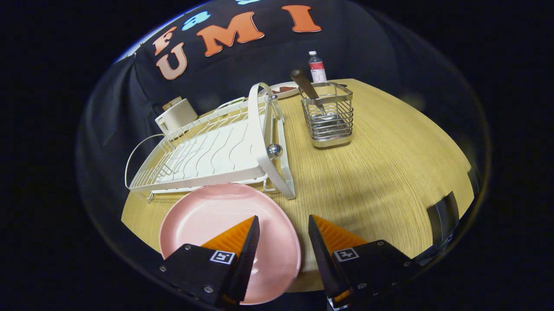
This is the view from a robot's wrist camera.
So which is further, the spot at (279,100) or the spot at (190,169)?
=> Comparing the spot at (190,169) and the spot at (279,100), the more distant object is the spot at (279,100).
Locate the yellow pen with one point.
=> This image doesn't seem to have a yellow pen in it.
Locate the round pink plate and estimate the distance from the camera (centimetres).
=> (208,220), 18 cm
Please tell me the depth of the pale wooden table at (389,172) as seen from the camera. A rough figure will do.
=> Relative to the camera, the pale wooden table at (389,172) sits at a depth of 16 cm.
